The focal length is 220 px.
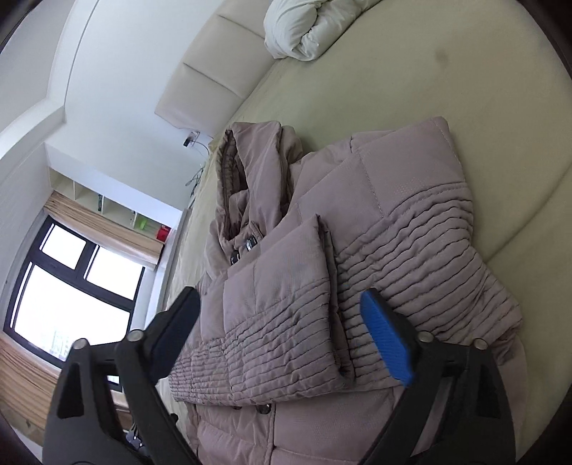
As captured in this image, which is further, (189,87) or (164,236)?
(164,236)

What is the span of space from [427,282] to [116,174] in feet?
8.147

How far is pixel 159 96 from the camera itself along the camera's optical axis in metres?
1.552

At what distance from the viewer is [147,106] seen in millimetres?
1610

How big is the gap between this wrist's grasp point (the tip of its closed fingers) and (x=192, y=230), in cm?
94.6

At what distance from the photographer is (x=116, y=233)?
218.1 centimetres

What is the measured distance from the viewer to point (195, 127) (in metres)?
1.760

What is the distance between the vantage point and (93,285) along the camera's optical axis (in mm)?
2019

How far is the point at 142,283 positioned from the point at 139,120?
190.3 cm

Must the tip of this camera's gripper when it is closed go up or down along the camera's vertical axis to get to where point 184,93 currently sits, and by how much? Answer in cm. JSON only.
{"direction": "up", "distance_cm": 126.5}

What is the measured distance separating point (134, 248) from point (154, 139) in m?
1.273

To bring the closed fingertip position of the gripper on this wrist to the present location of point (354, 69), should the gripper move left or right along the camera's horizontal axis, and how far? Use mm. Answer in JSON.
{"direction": "right", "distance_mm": 163}

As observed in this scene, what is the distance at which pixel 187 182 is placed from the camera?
2.180 metres

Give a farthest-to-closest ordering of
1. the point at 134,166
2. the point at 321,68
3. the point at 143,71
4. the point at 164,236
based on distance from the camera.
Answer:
the point at 164,236 > the point at 134,166 > the point at 143,71 > the point at 321,68

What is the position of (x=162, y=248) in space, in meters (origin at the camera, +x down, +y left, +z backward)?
(0.119, 1.458, -2.513)

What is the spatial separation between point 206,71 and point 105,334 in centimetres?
288.8

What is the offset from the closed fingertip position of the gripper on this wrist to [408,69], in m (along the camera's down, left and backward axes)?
(-0.314, -0.209, -0.115)

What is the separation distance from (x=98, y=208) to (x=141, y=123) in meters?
1.241

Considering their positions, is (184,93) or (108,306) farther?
(108,306)

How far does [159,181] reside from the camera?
2.017m

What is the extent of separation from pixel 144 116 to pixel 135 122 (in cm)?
14.5

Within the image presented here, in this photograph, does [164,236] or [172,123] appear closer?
[172,123]

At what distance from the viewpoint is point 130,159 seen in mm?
1839

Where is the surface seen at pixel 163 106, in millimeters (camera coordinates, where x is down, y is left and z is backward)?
(-1199, 1055, -1578)

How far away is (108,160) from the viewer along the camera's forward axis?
1.701m

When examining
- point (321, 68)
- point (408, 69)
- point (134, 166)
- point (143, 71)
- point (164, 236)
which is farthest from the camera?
point (164, 236)

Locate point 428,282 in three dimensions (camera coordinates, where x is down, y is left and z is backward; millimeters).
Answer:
(21, -71, -90)
